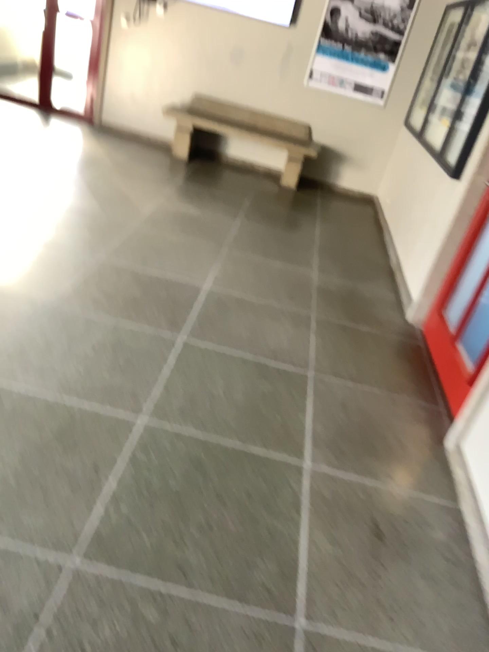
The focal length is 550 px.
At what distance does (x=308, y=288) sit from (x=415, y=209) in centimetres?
134

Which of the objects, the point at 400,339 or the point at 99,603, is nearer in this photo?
the point at 99,603

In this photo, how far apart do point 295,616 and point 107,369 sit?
1.31 meters

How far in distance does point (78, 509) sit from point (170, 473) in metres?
0.35

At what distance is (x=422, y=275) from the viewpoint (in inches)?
149

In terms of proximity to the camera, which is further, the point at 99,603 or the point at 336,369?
the point at 336,369

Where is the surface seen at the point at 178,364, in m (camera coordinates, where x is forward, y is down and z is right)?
(2.61, 0.19, -0.32)

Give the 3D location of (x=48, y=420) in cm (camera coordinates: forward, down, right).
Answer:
(210, 37, -75)

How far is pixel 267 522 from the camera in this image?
6.29ft

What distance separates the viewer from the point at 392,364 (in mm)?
3115

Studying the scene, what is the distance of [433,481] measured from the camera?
230 cm

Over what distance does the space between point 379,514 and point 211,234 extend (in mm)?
2718

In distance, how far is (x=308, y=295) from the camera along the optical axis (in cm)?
367

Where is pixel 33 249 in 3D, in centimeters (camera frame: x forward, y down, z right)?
(333, -45, -129)

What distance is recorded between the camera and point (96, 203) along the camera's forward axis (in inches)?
169

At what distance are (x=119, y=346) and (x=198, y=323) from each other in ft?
1.69

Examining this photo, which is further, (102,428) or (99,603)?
(102,428)

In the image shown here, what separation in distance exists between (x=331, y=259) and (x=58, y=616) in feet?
11.1

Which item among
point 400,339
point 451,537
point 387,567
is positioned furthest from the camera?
point 400,339

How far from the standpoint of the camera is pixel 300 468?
7.18ft

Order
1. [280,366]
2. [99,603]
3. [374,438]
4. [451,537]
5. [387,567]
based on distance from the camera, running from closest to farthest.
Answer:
[99,603] → [387,567] → [451,537] → [374,438] → [280,366]

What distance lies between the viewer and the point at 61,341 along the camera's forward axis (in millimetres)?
2559

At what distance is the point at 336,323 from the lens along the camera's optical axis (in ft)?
11.2
